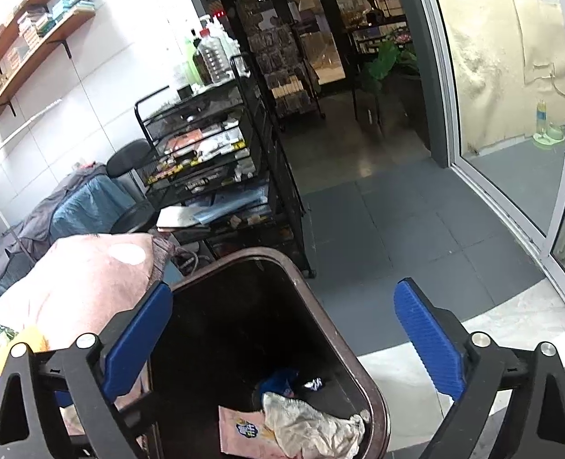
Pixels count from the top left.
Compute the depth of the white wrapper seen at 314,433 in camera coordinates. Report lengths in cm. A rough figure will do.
Roughly 35 centimeters

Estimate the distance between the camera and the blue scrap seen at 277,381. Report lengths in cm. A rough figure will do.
Roughly 47 centimeters

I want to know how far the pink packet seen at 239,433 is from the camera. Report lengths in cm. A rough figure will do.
Roughly 31 centimeters

